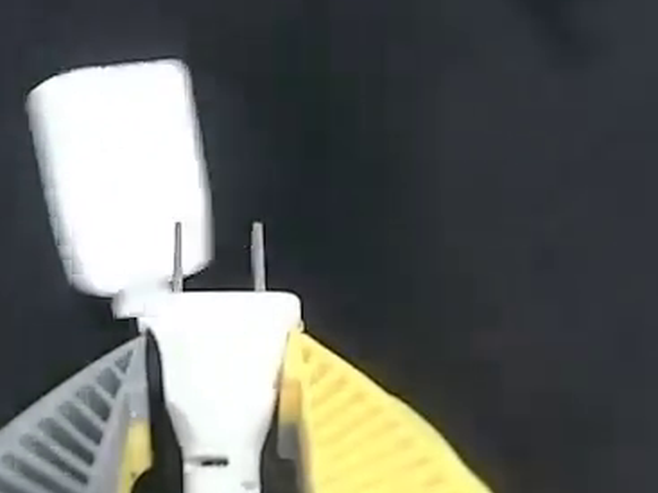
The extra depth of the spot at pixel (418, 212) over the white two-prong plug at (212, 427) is 12.8 cm.
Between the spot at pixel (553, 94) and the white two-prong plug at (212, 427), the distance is 19.7 cm.
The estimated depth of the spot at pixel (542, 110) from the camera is 27.6 cm.
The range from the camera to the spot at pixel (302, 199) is 22.7 cm.
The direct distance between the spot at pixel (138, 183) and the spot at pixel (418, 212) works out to 9.6 cm.
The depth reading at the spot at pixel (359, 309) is 24.0 cm.
